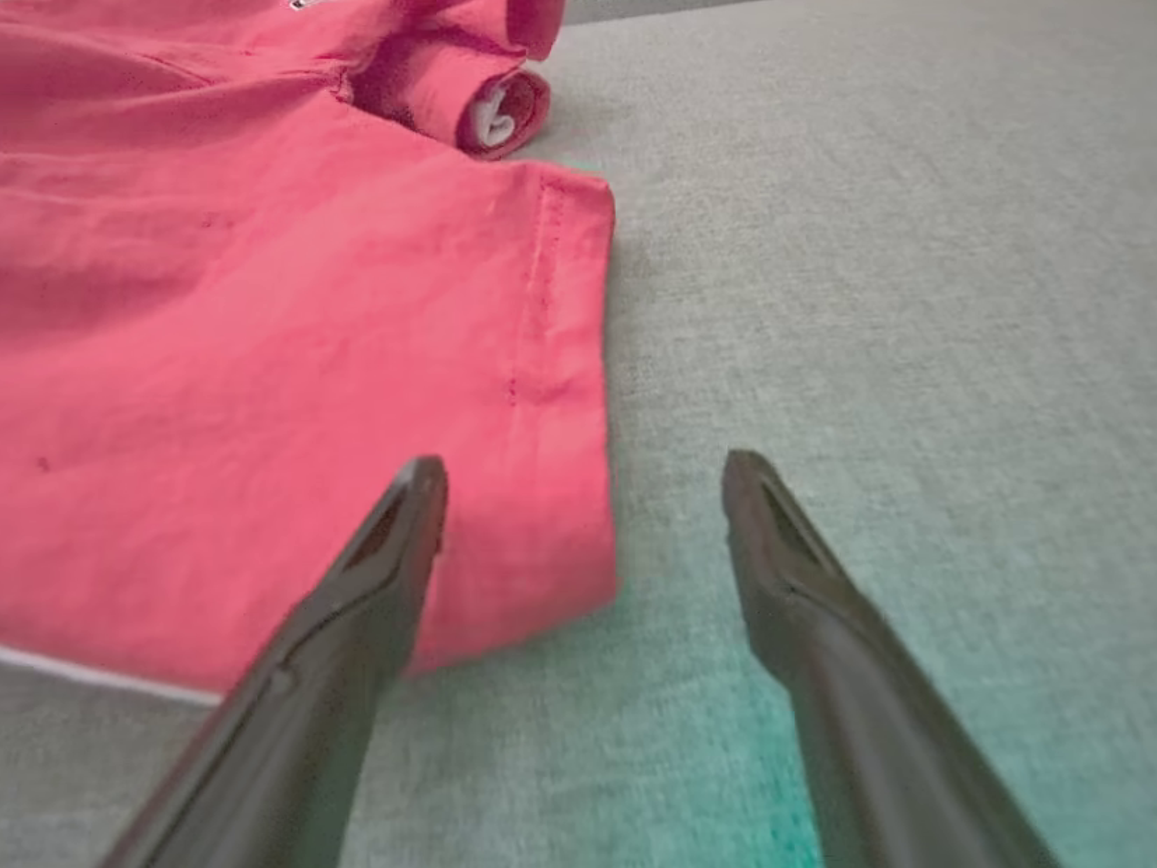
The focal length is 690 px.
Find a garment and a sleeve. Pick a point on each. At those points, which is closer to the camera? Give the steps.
Garment: pixel (119, 277), depth ≈ 16.1 cm
Sleeve: pixel (455, 25), depth ≈ 21.1 cm
Comparison: 16.1 < 21.1
Closer to the camera: garment
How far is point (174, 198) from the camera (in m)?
0.178
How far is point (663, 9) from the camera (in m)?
0.443
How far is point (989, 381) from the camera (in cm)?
14.6
